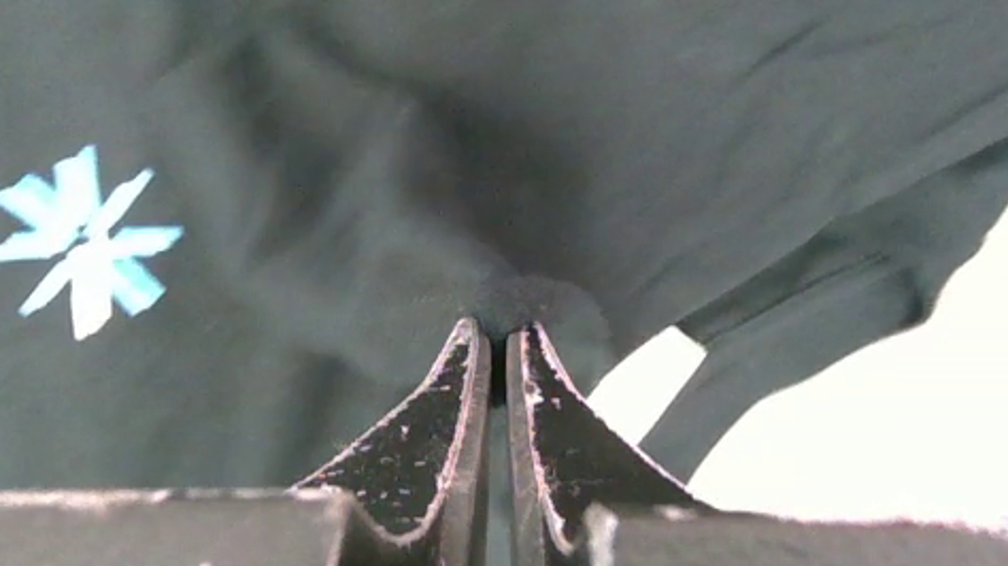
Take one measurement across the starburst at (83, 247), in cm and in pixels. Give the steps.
True size ≈ 4.2 cm
Edge pixels: (47, 181), (114, 304)
Size in the image = sqrt((114 - 47)^2 + (304 - 181)^2) = 140 px
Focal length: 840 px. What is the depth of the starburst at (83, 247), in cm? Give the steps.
Distance from the camera = focal length * true size / size in the image = 840 * 4.2 / 140 = 25.2 cm
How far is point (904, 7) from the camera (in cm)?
23.1
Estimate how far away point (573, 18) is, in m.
0.235
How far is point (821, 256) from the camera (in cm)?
24.9
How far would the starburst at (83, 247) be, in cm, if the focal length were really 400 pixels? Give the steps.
Distance from the camera = focal length * true size / size in the image = 400 * 4.2 / 140 = 12.0 cm
